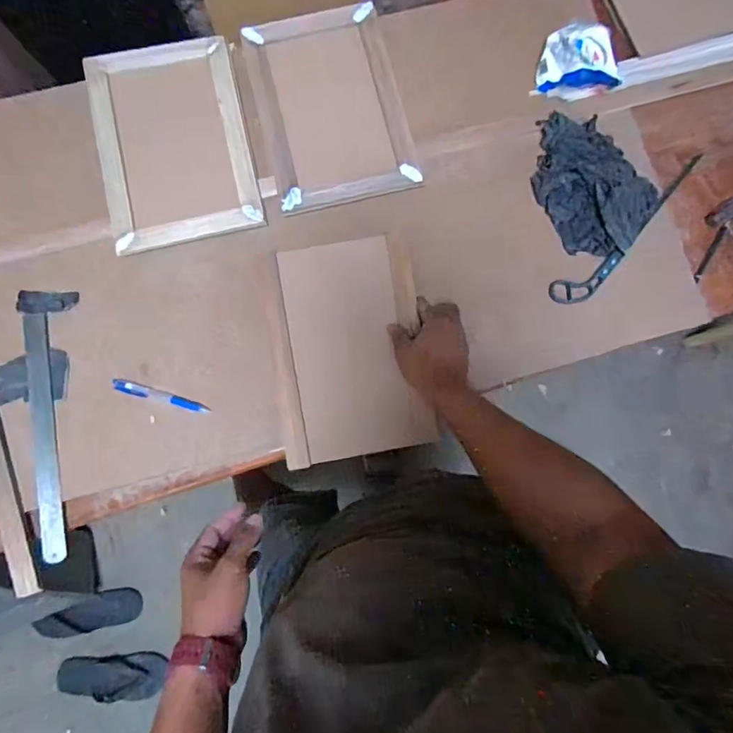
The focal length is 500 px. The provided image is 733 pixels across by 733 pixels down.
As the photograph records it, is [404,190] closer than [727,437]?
Yes

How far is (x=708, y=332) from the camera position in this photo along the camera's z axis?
145.0cm

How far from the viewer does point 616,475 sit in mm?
1601

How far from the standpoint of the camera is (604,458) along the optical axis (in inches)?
62.92

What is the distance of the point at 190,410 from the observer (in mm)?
686

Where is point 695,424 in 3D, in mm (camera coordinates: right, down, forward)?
(993, 172, 1505)

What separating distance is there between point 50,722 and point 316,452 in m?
1.304

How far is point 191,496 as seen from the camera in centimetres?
146.5

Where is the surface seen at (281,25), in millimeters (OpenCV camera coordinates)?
(-127, -512, 734)

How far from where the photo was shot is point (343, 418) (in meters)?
0.692

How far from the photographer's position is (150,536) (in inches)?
56.99

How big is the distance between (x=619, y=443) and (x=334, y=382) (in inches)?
49.21

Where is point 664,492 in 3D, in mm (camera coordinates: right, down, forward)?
(917, 384, 1543)

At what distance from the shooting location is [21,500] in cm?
66.7

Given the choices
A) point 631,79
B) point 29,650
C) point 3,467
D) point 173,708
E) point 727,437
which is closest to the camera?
point 173,708

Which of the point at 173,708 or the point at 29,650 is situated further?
the point at 29,650

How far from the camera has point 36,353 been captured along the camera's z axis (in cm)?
68.7

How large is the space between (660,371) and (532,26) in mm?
1105

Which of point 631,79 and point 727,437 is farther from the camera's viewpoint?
point 727,437

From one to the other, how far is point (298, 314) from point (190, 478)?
10.77 inches

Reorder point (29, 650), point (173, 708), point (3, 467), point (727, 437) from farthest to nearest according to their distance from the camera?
point (727, 437)
point (29, 650)
point (3, 467)
point (173, 708)

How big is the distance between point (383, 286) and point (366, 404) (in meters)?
0.168

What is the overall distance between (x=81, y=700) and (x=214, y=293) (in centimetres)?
132.1
